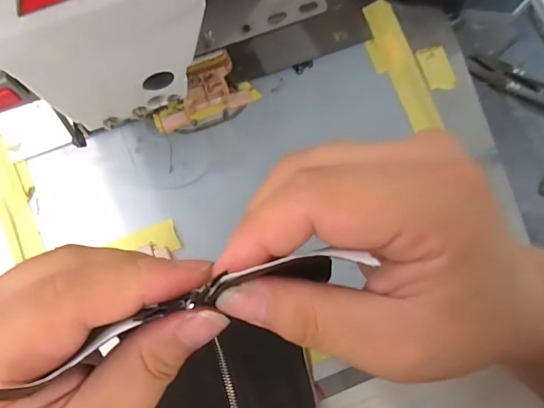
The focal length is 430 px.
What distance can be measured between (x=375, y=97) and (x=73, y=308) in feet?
1.03

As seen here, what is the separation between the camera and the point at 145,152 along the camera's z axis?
13.55 inches

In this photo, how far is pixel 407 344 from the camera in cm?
13.8

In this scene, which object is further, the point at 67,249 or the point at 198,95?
the point at 198,95

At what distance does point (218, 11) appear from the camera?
335 mm

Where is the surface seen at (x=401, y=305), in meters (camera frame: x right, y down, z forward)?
(0.043, 0.034, 0.141)

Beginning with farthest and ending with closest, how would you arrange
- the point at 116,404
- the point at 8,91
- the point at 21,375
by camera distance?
the point at 8,91
the point at 116,404
the point at 21,375

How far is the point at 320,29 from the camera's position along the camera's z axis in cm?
37.7

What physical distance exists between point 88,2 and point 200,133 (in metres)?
0.19

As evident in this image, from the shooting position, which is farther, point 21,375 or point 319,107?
point 319,107

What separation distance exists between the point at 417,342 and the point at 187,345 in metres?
0.08

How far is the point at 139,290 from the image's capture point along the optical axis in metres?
0.13

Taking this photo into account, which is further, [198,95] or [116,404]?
[198,95]

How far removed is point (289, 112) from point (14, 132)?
222mm

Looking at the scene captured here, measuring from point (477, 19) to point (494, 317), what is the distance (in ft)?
1.16

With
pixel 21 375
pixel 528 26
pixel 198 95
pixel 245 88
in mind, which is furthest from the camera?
pixel 528 26

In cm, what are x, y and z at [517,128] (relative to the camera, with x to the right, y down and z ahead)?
(20.4, -6.1, 37.6)

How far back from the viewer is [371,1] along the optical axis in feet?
1.28

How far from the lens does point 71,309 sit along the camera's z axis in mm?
121

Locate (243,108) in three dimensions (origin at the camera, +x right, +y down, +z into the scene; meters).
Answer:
(-0.024, -0.077, 0.360)

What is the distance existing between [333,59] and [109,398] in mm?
321

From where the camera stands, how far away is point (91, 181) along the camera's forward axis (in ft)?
1.11

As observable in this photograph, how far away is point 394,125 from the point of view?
37.0 centimetres
